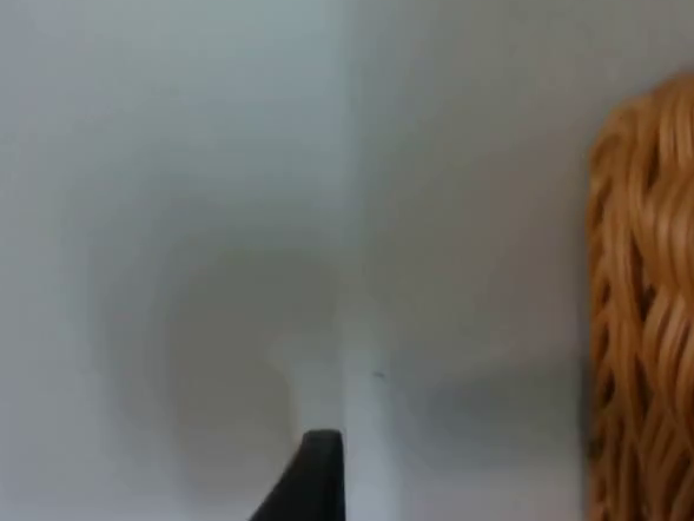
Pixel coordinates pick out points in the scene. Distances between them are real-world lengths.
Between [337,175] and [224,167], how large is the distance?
0.066 feet

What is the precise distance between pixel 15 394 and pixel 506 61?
102 millimetres

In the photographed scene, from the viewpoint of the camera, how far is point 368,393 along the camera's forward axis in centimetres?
14.0

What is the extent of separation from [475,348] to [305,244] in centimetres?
4.5

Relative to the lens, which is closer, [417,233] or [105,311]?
[105,311]

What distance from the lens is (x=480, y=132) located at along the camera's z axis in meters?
0.137

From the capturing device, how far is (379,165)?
5.12 inches

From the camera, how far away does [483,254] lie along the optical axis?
0.467 feet

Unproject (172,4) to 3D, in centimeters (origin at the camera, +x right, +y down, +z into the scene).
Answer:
(-2.6, -3.8, 10.9)

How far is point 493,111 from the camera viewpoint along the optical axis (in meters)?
0.137

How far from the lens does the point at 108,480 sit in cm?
12.3

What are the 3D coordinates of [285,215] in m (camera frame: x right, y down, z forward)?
(-0.011, -0.008, 0.125)

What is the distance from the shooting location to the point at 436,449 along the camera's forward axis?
0.493ft

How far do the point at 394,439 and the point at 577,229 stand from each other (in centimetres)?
5.7

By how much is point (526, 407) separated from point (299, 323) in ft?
0.176

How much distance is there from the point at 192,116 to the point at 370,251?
4.0 centimetres

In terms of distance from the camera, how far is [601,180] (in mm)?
135

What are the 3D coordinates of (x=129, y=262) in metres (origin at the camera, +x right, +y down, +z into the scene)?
(-0.035, 0.000, 0.116)

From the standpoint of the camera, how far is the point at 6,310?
0.111 m

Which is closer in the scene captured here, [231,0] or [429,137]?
[231,0]

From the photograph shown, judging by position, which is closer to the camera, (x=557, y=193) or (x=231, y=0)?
(x=231, y=0)
